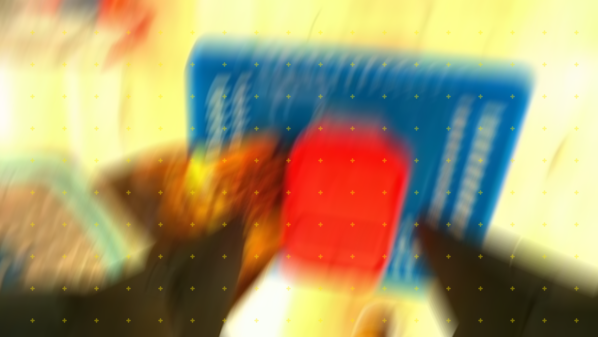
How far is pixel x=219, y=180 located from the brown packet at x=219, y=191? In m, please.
0.005 meters
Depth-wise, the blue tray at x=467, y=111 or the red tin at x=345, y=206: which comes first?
the red tin
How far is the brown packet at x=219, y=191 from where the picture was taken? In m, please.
0.137 meters
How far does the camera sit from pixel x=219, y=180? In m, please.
0.137 meters
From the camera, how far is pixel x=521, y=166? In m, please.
0.191 meters
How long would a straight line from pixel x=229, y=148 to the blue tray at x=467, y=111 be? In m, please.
0.129 meters
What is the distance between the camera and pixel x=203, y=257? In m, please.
0.071 meters
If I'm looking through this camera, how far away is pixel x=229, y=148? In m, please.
0.144 meters
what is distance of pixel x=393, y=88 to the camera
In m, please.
0.183 meters
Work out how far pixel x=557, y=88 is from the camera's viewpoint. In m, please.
0.174 meters
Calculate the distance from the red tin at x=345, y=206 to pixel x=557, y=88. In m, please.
0.153 meters
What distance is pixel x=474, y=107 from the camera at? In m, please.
0.158 meters
